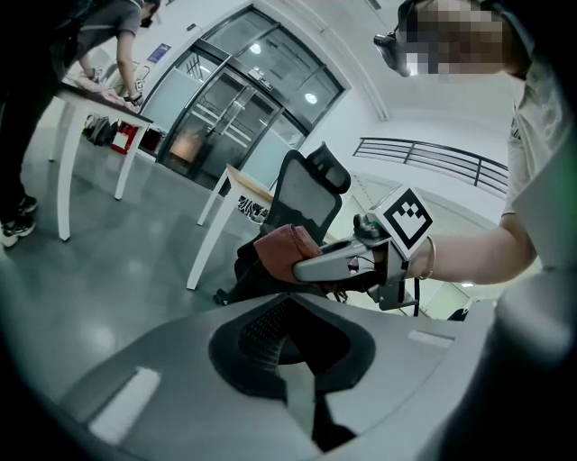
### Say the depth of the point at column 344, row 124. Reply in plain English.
The point at column 344, row 124 lies at roughly 2.91 metres from the camera.

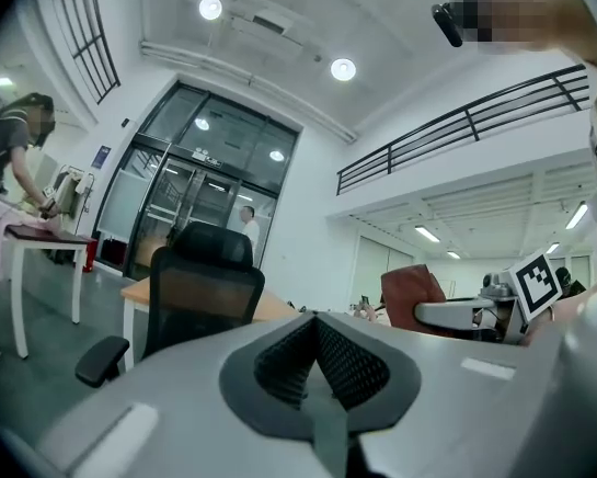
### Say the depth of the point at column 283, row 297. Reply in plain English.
The point at column 283, row 297 lies at roughly 3.20 metres from the camera.

